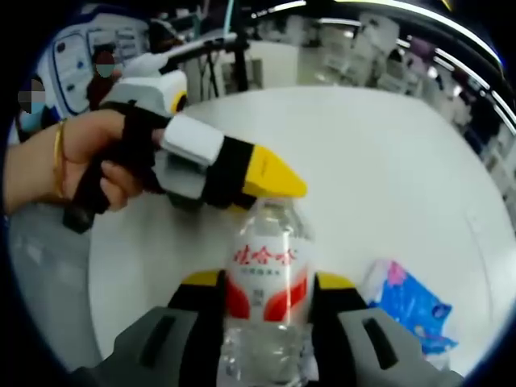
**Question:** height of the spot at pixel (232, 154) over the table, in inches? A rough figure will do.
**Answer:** 3 inches

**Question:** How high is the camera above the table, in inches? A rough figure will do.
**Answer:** 6 inches

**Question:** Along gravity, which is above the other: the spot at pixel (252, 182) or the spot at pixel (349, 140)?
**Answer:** the spot at pixel (252, 182)

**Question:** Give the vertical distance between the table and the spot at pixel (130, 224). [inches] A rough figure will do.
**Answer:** 0 inches

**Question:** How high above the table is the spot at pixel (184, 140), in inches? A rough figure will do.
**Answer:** 4 inches

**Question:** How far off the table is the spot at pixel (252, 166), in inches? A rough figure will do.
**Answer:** 3 inches

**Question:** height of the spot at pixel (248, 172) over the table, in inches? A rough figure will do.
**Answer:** 3 inches

